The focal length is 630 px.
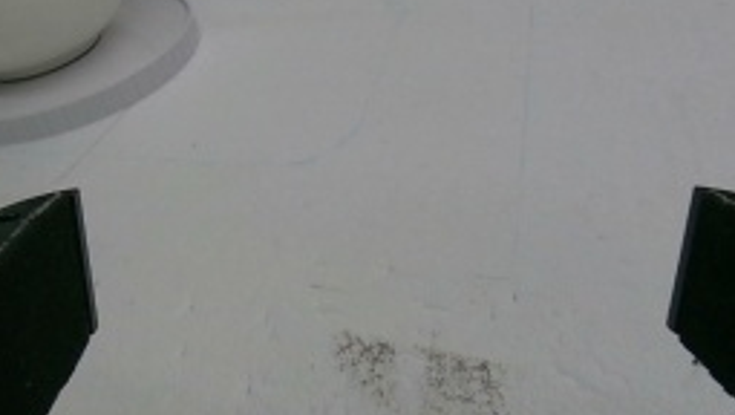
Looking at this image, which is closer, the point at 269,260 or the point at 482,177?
the point at 269,260

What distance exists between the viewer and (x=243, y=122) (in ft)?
0.986

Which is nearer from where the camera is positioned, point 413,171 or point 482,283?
point 482,283

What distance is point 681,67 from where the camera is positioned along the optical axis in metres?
0.295

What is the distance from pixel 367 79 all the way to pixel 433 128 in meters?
0.057

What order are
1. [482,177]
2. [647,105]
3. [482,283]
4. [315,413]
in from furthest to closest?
[647,105]
[482,177]
[482,283]
[315,413]

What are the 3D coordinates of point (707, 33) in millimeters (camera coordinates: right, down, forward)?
(164, -85, 315)

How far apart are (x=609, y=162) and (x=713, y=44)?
10.7 centimetres

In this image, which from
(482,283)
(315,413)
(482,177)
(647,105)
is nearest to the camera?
(315,413)

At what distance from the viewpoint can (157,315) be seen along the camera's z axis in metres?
0.214

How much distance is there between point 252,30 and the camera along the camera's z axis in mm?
377

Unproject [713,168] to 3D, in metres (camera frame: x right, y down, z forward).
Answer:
(0.127, -0.015, 0.242)

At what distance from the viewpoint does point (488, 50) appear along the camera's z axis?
326mm

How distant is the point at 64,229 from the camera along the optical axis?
84 millimetres

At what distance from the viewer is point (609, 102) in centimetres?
28.0

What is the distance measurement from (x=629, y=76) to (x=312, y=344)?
196 millimetres

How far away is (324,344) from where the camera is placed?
199 millimetres

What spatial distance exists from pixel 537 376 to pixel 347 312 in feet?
0.200

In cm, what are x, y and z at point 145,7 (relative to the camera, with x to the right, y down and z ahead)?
(-14.4, -13.0, 39.1)

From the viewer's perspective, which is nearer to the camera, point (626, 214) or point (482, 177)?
point (626, 214)

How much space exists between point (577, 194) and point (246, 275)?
12.6 cm

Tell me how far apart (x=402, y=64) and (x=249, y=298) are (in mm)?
161

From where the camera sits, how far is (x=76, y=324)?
8.5cm
